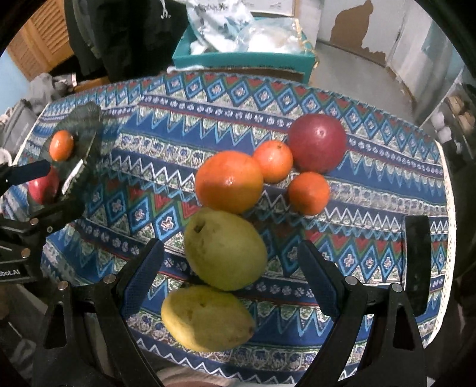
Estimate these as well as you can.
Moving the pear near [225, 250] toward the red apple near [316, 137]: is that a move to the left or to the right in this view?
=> right
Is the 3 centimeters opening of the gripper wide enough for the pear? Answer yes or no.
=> no
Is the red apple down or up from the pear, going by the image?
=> up
